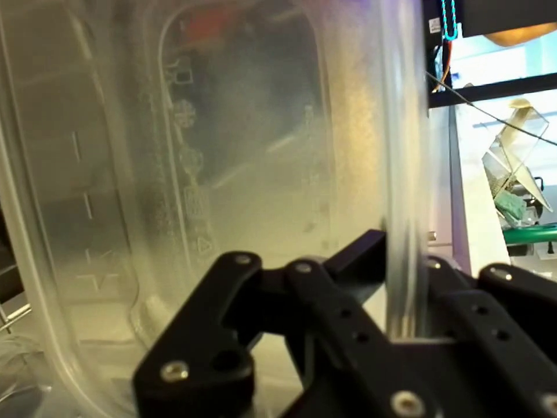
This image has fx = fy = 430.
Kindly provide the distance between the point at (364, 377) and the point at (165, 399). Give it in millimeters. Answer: approx. 37 mm
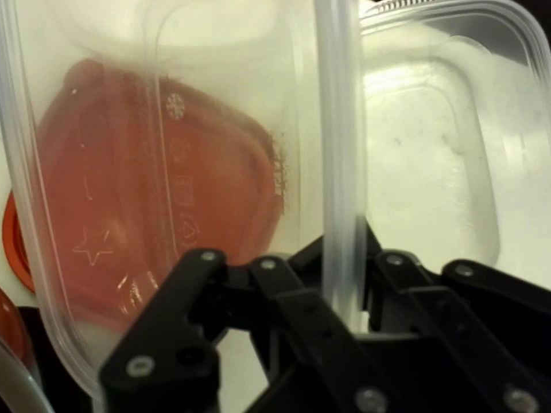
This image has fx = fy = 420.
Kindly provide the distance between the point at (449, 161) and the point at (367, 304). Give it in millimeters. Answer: approx. 237 mm
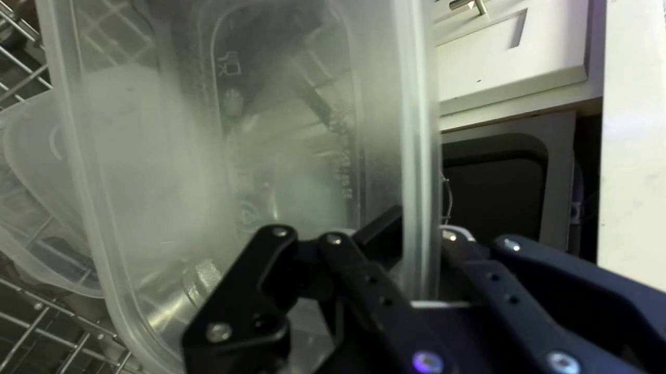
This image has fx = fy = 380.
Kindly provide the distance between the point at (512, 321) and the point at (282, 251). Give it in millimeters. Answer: approx. 66 mm
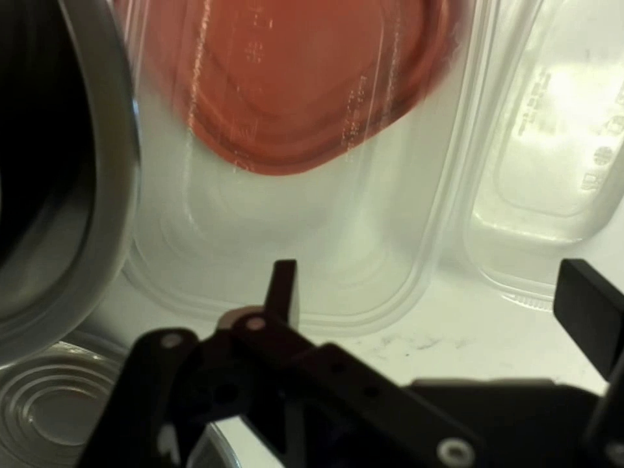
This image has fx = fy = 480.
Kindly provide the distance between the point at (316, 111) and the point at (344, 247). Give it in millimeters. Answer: approx. 87 mm
